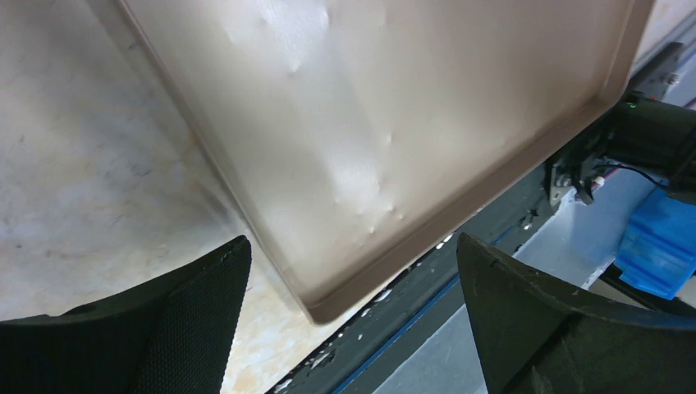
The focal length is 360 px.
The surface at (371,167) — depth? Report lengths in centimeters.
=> 18.7cm
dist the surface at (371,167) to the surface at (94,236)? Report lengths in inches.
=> 4.8in
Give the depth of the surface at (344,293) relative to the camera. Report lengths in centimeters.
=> 22.1cm
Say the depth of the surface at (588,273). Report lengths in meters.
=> 0.687m
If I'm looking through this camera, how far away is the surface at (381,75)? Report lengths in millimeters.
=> 160mm
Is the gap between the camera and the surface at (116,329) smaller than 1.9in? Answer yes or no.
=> no
